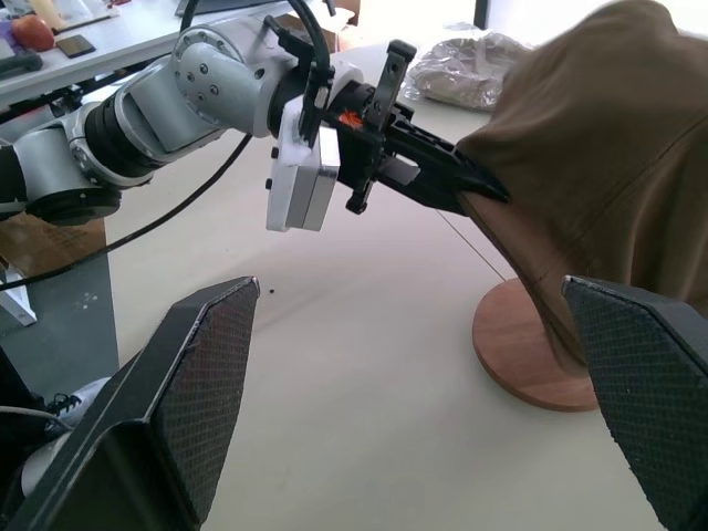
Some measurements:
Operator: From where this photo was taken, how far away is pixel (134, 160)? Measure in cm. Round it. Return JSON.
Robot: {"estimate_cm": 32}
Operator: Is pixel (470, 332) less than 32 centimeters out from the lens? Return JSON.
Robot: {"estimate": false}
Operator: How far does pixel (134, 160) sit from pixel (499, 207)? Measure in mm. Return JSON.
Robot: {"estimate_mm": 260}
